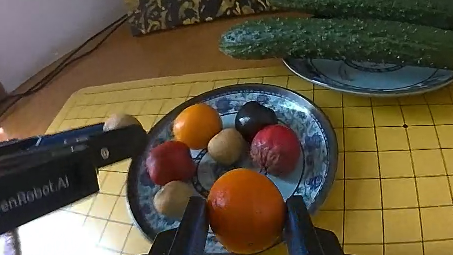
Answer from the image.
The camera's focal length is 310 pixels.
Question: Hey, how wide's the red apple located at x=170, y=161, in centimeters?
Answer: I'd estimate 3.2 cm.

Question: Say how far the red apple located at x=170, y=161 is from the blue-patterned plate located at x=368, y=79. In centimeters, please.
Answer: About 16.5 cm, straight-line.

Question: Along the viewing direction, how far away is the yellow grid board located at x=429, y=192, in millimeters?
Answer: Estimated at 167 mm.

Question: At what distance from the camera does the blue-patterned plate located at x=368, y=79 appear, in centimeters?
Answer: Depth: 23.8 cm.

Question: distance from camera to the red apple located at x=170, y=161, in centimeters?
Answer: Roughly 19.6 cm from the viewpoint.

